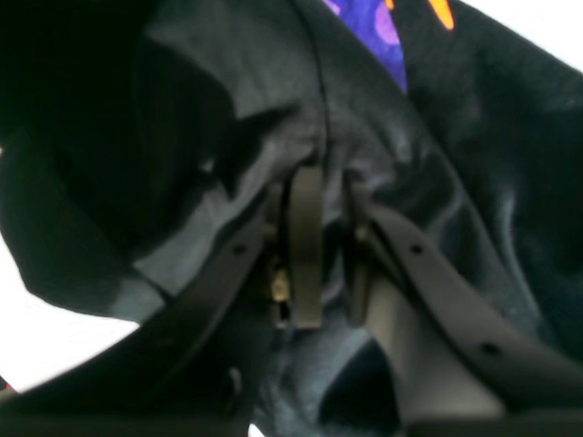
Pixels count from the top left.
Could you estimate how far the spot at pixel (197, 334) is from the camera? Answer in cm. about 6.1 centimeters
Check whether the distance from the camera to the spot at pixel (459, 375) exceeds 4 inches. no
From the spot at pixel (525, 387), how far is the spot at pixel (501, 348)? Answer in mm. about 8 millimeters
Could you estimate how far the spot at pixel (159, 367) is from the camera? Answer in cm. about 5.4 centimeters
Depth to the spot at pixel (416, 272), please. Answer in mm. about 72 millimeters
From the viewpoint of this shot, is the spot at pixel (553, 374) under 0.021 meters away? no
